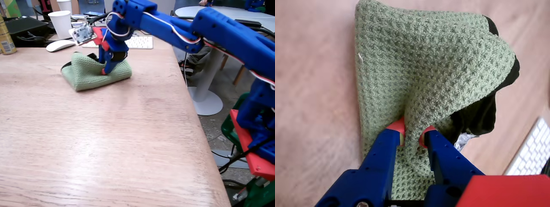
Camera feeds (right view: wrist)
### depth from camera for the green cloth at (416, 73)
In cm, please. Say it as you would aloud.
nineteen centimetres

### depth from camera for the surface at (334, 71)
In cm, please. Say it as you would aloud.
twenty-one centimetres

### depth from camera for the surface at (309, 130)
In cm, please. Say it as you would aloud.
twenty-one centimetres

